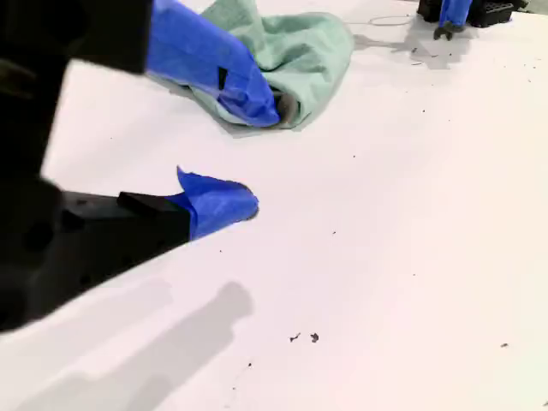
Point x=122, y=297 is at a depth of 14.8 centimeters.
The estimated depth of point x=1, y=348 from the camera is 13.2 centimeters.
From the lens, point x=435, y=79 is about 32.0 centimeters away.
